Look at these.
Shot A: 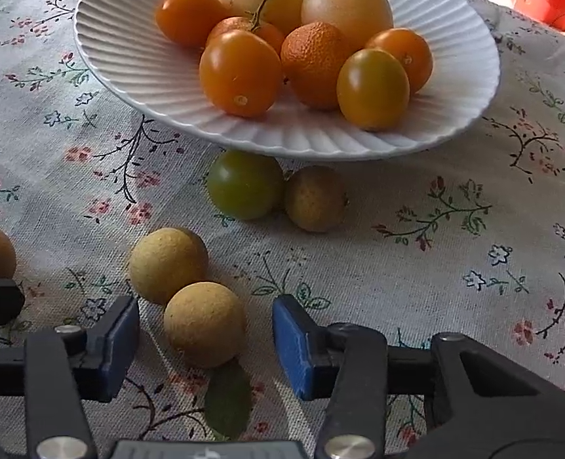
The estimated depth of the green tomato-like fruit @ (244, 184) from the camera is 13.5 centimetres.
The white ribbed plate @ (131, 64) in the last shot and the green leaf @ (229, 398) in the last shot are 10.7 centimetres apart.
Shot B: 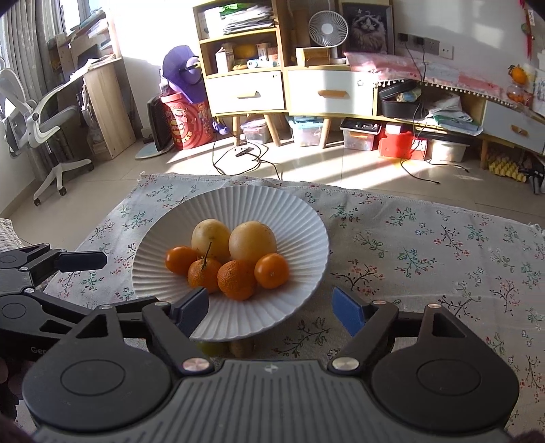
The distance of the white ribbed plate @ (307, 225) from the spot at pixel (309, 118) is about 74.1 centimetres.
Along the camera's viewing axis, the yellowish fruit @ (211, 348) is 15.2 centimetres out.
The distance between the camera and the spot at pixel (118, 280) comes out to 21.2 centimetres.
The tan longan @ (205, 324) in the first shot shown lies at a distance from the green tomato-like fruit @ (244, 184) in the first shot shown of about 4.3 centimetres.
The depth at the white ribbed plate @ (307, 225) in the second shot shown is 20.8 centimetres.
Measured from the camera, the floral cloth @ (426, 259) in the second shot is 19.4 centimetres away.
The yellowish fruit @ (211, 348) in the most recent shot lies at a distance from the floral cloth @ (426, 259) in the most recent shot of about 19.0 centimetres.
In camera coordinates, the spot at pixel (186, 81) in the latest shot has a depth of 81.2 centimetres.
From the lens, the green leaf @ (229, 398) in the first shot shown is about 11.4 centimetres away.
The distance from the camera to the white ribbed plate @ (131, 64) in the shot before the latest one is 14.6 centimetres.
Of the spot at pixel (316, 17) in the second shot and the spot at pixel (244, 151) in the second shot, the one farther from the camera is the spot at pixel (244, 151) in the second shot.
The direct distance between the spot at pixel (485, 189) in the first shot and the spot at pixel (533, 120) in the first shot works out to 5.7 centimetres.
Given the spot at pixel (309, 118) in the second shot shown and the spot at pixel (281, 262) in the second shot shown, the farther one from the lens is the spot at pixel (309, 118) in the second shot shown.
